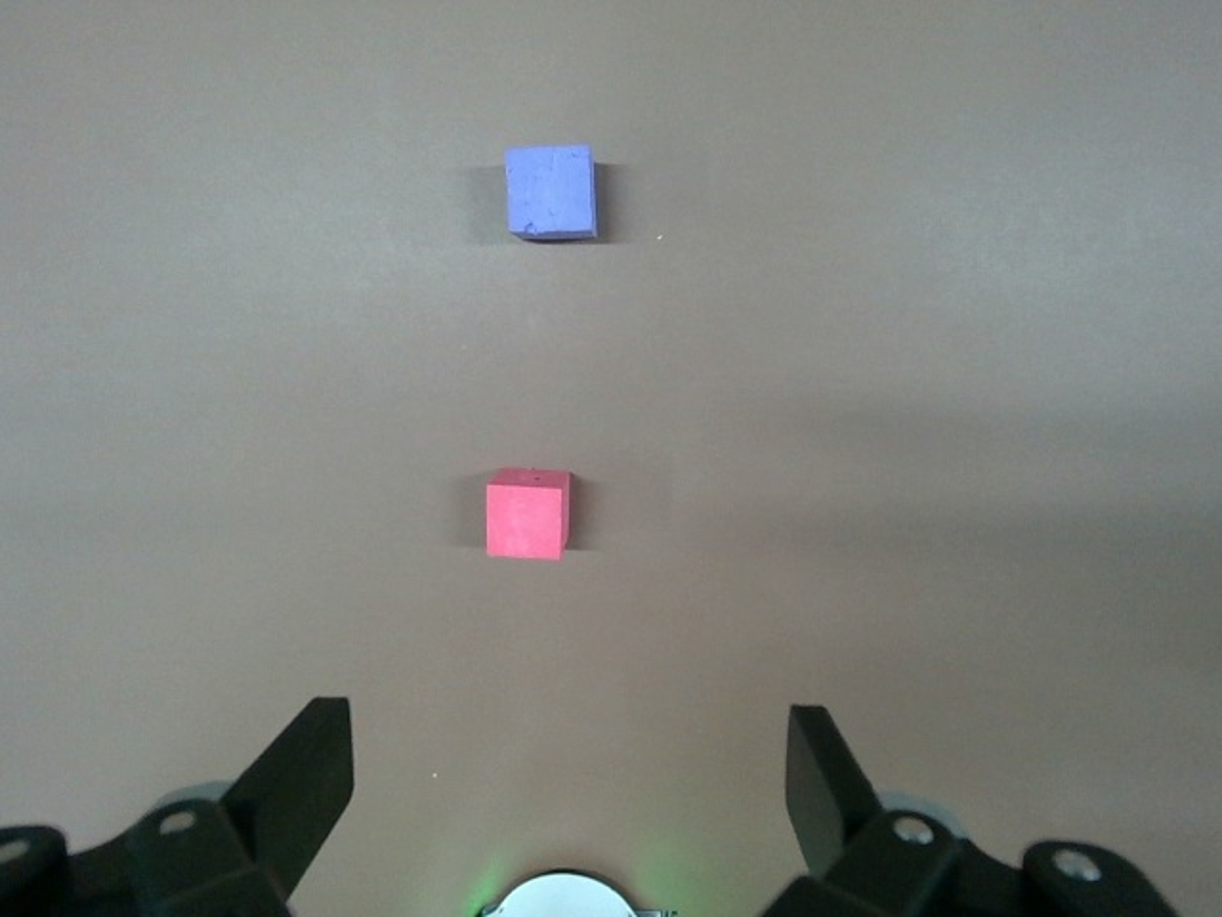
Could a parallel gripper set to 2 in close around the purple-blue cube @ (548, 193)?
No
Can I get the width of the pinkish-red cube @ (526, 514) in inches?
About 2.6 in
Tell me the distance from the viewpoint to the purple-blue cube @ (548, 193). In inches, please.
About 21.1 in
